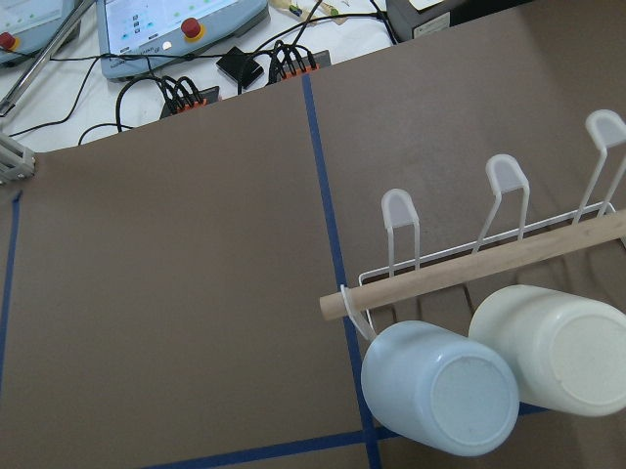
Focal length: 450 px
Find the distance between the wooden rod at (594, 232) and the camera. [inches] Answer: 9.1 inches
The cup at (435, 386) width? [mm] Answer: 62 millimeters
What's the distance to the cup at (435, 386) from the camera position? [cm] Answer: 23.0 centimeters
